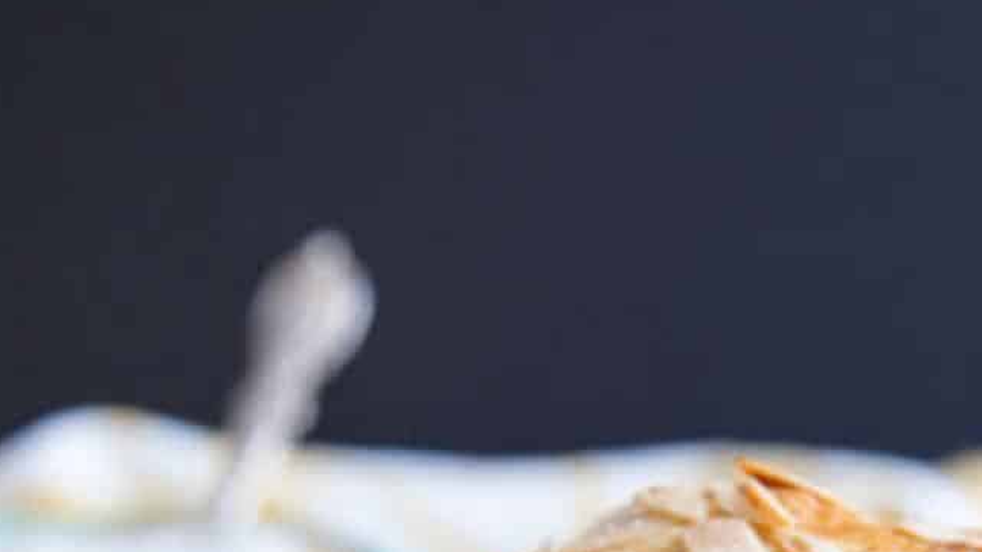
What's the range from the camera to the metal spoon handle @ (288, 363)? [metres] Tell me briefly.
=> The distance from the camera to the metal spoon handle @ (288, 363) is 0.591 metres.
